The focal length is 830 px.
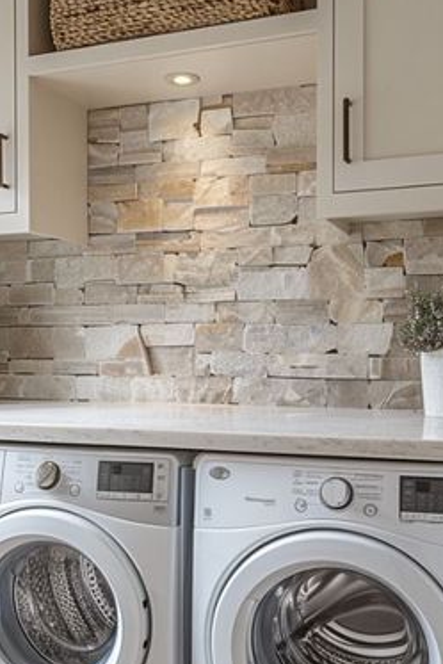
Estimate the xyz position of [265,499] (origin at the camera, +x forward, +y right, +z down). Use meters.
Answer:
(1.61, 0.09, 0.33)

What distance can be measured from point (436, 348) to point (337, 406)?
40 centimetres

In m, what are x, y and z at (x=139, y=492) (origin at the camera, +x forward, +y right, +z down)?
(1.70, -0.17, 0.33)

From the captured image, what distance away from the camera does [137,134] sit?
2530 millimetres

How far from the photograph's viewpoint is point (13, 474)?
1803mm

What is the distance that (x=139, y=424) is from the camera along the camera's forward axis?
70.8 inches

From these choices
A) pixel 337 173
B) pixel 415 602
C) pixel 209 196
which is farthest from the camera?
pixel 209 196

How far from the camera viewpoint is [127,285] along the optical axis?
2.55 m

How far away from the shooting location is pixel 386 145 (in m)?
1.96

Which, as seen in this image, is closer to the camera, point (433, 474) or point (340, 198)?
point (433, 474)

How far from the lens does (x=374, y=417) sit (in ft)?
6.76

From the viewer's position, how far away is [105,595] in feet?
5.99

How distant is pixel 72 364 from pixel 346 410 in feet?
2.90

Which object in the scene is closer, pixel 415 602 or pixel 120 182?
pixel 415 602

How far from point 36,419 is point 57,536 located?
310 millimetres

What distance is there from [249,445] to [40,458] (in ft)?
1.59

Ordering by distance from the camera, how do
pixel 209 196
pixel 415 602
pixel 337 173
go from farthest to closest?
pixel 209 196 > pixel 337 173 > pixel 415 602

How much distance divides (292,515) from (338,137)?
912mm

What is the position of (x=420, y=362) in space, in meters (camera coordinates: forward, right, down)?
(2.15, 0.51, 0.08)

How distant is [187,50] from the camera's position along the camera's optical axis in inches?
82.5

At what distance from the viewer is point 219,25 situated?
2.08 metres

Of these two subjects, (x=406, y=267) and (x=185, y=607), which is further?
(x=406, y=267)

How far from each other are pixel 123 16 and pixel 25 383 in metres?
1.16
